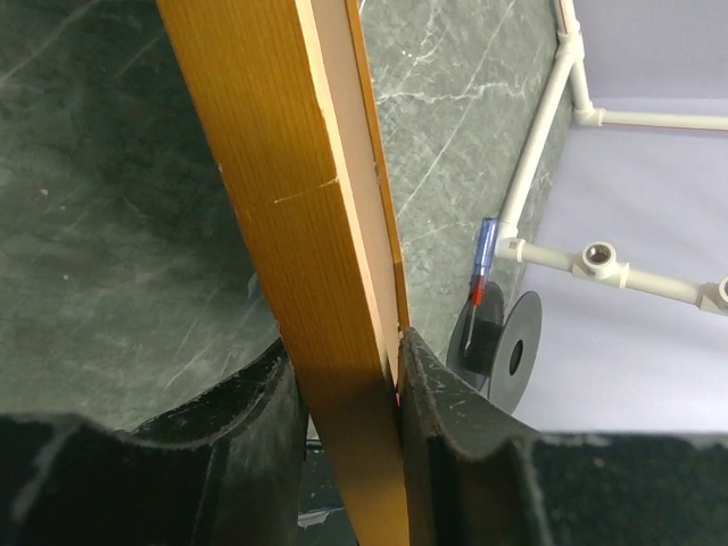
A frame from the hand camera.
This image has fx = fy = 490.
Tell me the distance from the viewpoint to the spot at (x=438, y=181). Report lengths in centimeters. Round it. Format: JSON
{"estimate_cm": 55}

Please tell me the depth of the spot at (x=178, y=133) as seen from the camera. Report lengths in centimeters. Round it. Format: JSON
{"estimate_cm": 29}

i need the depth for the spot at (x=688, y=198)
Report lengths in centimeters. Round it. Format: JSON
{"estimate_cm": 81}

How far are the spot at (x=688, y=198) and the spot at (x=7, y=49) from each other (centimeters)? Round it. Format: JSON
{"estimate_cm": 92}

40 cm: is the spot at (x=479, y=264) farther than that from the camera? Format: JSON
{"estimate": true}

